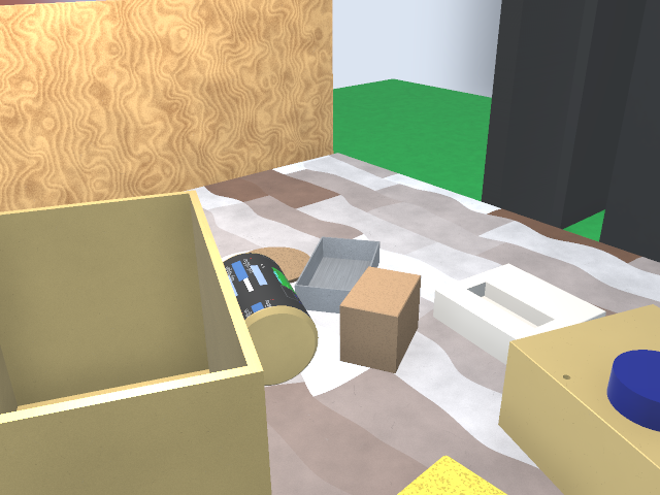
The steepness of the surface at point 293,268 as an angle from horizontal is 0 degrees.
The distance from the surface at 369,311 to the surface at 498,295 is 0.155 m.
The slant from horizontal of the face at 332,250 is 90 degrees.
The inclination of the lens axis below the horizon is 25 degrees.
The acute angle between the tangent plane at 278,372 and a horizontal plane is 90 degrees.
